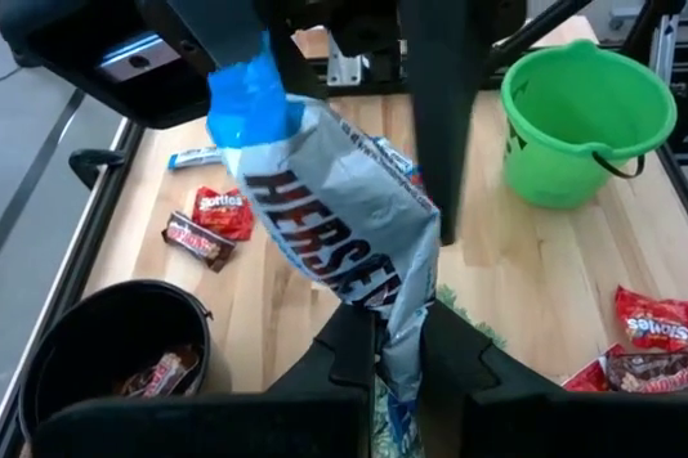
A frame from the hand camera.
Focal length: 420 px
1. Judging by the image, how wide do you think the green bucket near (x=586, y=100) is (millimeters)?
About 155 mm across.
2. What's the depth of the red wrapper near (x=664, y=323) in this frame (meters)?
That's 0.414 m.
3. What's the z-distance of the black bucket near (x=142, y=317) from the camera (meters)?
0.391 m, roughly.
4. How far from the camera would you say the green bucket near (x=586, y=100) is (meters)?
The green bucket near (x=586, y=100) sits about 0.494 m away.
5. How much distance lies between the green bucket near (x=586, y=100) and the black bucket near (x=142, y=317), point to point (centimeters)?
It's about 54.3 cm.
